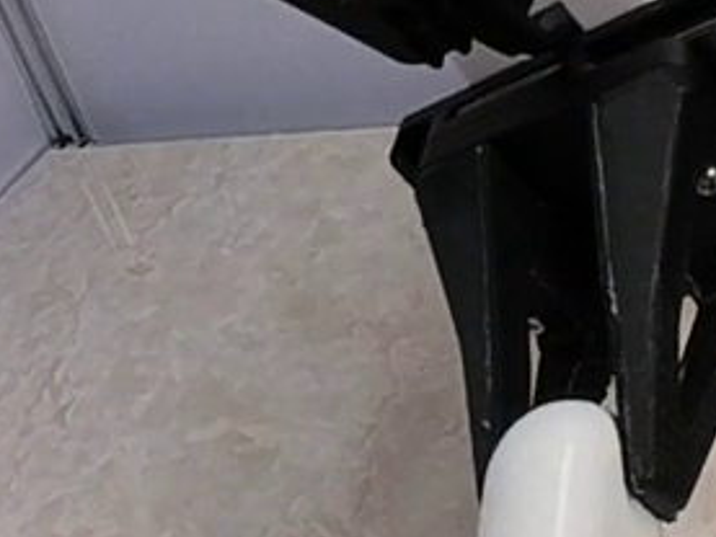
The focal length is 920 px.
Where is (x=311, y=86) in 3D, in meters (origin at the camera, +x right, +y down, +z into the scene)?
(-0.042, -0.162, 0.804)

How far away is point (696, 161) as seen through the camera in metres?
0.165

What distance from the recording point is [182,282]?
0.614 meters

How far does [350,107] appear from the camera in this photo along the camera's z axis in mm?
806

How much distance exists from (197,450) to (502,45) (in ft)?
1.127

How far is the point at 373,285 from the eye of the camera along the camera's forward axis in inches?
21.71

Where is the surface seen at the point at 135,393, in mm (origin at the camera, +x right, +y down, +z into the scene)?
(-132, 76, 533)

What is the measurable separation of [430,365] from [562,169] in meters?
0.294

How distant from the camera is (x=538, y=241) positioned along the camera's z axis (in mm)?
198

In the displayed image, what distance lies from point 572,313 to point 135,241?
519mm

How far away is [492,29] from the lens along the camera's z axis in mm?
172

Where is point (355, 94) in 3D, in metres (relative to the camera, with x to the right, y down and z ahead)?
(-0.002, -0.153, 0.794)

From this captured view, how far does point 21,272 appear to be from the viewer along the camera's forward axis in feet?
2.259

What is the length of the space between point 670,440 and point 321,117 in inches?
27.40

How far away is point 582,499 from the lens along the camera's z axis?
0.145m

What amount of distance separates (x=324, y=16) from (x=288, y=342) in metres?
0.377

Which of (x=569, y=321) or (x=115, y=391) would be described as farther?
(x=115, y=391)

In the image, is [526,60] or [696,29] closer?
[696,29]

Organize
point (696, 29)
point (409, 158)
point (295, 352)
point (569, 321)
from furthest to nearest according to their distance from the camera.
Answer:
point (295, 352), point (409, 158), point (569, 321), point (696, 29)

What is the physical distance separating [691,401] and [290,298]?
16.10 inches

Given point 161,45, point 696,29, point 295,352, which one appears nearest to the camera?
point 696,29

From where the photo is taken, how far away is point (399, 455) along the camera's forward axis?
17.27 inches

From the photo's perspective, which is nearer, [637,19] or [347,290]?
[637,19]
